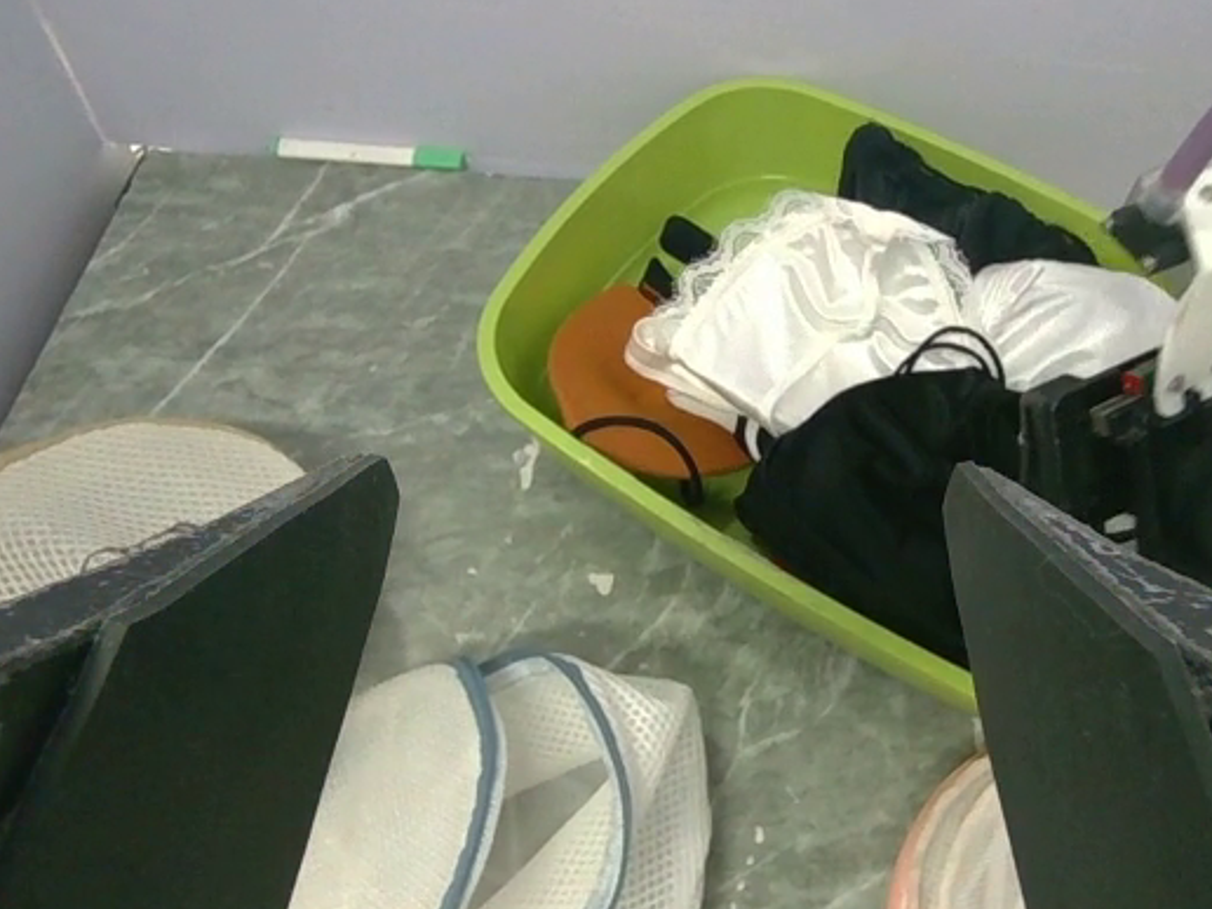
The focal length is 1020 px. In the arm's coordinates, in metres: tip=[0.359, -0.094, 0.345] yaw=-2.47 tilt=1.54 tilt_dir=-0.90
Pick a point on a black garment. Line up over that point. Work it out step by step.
Black garment: at (846, 487)
Going straight down, the gripper lands at: (652, 876)
Offset right in the image ≈ 0.076 m
Offset up in the image ≈ 0.140 m
Image right, in the arm's axes = (cos(yaw), sin(yaw)) = (cos(-2.47), sin(-2.47)) = (-0.783, -0.622)
Image up, in the arm's axes = (-sin(yaw), cos(yaw)) = (0.622, -0.783)
Move = offset right · image right + offset up · image up = 0.076 · (-0.783, -0.622) + 0.140 · (0.622, -0.783) = (0.028, -0.157) m
New position = tip + move = (0.359, -0.094) + (0.028, -0.157) = (0.387, -0.251) m
Length of the move = √(0.028² + (-0.157)²) = 0.159 m
Already lined up (within 0.02 m)? 0.159 ≥ 0.02, so no
